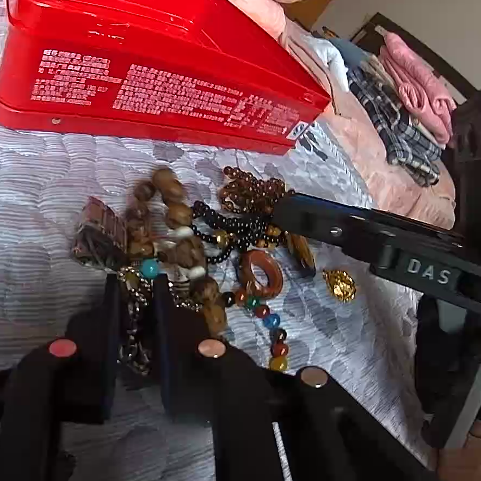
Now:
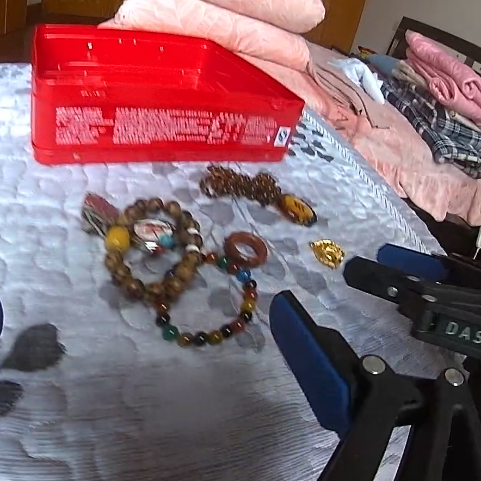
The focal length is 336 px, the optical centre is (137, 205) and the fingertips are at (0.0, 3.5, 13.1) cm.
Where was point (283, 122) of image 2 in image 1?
[305, 116]
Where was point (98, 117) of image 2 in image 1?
[103, 71]
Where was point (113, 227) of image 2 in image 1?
[132, 260]
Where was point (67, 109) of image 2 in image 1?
[60, 52]
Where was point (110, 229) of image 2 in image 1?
[124, 262]
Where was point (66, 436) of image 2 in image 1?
out of view
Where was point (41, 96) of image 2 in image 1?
[24, 25]
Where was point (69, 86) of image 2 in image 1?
[74, 18]
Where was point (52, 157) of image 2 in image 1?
[19, 117]
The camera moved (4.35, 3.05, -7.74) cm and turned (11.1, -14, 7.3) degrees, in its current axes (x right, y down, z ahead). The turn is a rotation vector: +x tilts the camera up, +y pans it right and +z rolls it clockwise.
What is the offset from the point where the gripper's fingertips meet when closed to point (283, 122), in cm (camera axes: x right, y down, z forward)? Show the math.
Same point in image 1: (305, 116)
Lens distortion: significant, but it mostly cancels in the depth
Corrected for the turn = (305, 116) rotated by (-11.1, 14, -7.3) degrees = (403, 146)
Parallax in x = 403 - 283 = 120 px
Pixels from centre = 403 - 137 = 266 px
Depth = (focal length · move right - pixels from centre · move ahead) / parallax = (336 · 4.35 - 266 · (-7.74)) / 120 = (1461.6 - (-2058.84)) / 120 = 3520.44 / 120 = 29.3 cm
Right of the camera ≈ 14.0 cm
Down from the camera ≈ -7.9 cm
From the fingertips = (right, down, depth) - fingertips = (14.0, -7.9, 29.3) - (0.0, 3.5, 13.1) = (14.0, -11.4, 16.2) cm
Between the fingers? no
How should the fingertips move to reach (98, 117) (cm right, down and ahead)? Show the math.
Same point in image 1: (103, 71)
Lens distortion: small
Corrected for the turn = (103, 71) rotated by (-11.1, 14, -7.3) degrees = (173, 142)
Parallax in x = 173 - 98 = 75 px
Pixels from centre = 173 - 137 = 36 px
Depth = (focal length · move right - pixels from centre · move ahead) / parallax = (336 · 4.35 - 36 · (-7.74)) / 75 = (1461.6 - (-278.64)) / 75 = 1740.24 / 75 = 23.2 cm
Right of the camera ≈ -2.7 cm
Down from the camera ≈ -6.3 cm
From the fingertips = (right, down, depth) - fingertips = (-2.7, -6.3, 23.2) - (0.0, 3.5, 13.1) = (-2.7, -9.8, 10.1) cm
Between the fingers? no
